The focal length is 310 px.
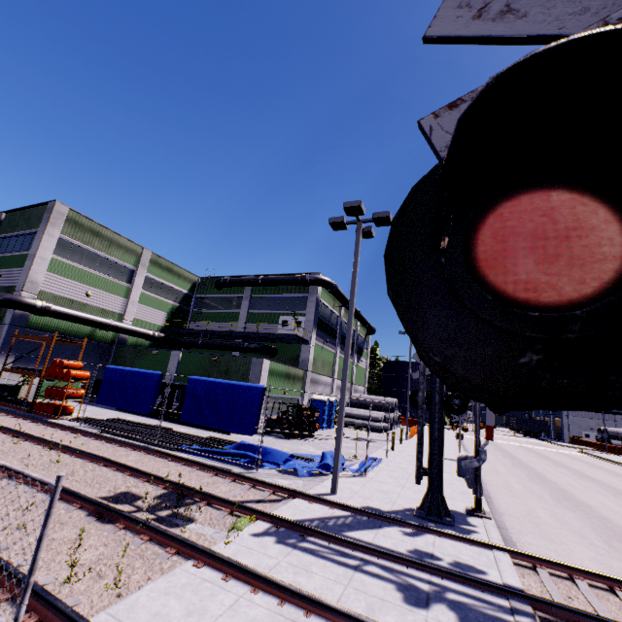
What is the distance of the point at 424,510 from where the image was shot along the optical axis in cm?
912

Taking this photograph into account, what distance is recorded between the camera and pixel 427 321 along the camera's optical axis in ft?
2.67

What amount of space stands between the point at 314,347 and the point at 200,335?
536 inches

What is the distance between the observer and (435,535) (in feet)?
25.4

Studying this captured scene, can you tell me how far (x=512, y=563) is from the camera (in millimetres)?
7078

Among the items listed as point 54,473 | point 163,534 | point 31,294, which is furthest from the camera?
point 31,294

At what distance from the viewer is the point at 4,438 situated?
11258mm

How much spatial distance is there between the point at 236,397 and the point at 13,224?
28.4 metres

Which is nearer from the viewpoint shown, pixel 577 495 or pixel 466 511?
pixel 466 511

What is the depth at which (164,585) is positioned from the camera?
4609 mm

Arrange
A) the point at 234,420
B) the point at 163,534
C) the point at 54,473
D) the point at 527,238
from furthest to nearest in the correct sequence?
the point at 234,420, the point at 54,473, the point at 163,534, the point at 527,238

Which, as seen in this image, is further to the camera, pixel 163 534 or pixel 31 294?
pixel 31 294

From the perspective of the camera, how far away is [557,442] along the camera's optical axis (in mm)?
53750

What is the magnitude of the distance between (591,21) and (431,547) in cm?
881

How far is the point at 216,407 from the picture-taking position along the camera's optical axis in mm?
13102

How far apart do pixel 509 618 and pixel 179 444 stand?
12.6 meters

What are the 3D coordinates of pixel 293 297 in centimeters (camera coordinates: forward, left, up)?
(3266, 179, 138)

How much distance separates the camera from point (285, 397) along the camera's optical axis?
85.9 feet

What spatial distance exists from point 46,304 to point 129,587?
25104 millimetres

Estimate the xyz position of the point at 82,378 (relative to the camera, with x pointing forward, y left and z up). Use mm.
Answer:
(18000, 13247, -3909)

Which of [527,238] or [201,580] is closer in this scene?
[527,238]

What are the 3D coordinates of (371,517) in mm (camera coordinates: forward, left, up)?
(8312, -1624, -5520)

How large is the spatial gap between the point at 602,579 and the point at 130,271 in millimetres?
34997
